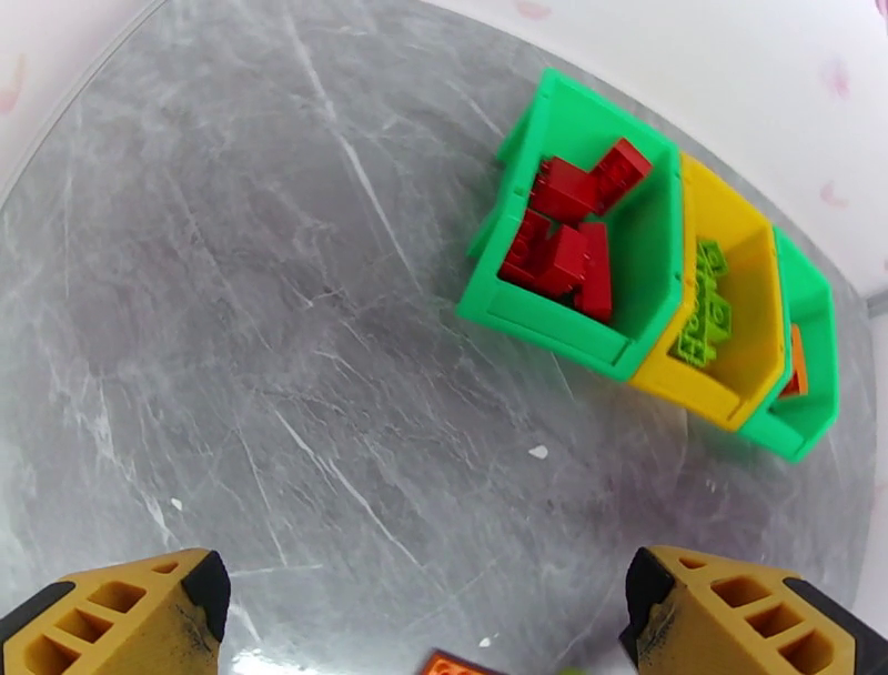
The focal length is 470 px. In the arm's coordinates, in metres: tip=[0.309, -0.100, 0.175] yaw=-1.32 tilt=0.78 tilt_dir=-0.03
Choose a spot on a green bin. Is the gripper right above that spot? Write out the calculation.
Green bin: at (816, 366)
Going straight down, the gripper lands at: (352, 513)
Error right in the image ≈ 0.414 m
Error up in the image ≈ 0.095 m
Image right, in the arm's axes = (cos(yaw), sin(yaw)) = (cos(-1.32), sin(-1.32)) = (0.248, -0.969)
Image up, in the arm's axes = (-sin(yaw), cos(yaw)) = (0.969, 0.248)
Move = error right · image right + error up · image up = 0.414 · (0.248, -0.969) + 0.095 · (0.969, 0.248) = (0.195, -0.378) m
Goal = tip + move = (0.309, -0.100) + (0.195, -0.378) = (0.504, -0.478) m
Distance to move = √(0.195² + (-0.378)²) = 0.425 m
Lined up (within 0.02 m)? 0.425 ≥ 0.02, so no
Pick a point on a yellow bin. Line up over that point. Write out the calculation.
Yellow bin: at (759, 288)
Going straight down, the gripper lands at: (352, 513)
Error right in the image ≈ 0.307 m
Error up in the image ≈ 0.155 m
Image right, in the arm's axes = (cos(yaw), sin(yaw)) = (cos(-1.32), sin(-1.32)) = (0.248, -0.969)
Image up, in the arm's axes = (-sin(yaw), cos(yaw)) = (0.969, 0.248)
Move = error right · image right + error up · image up = 0.307 · (0.248, -0.969) + 0.155 · (0.969, 0.248) = (0.226, -0.259) m
Goal = tip + move = (0.309, -0.100) + (0.226, -0.259) = (0.535, -0.359) m
Distance to move = √(0.226² + (-0.259)²) = 0.344 m
Lined up already (within 0.02 m)? 0.344 ≥ 0.02, so no
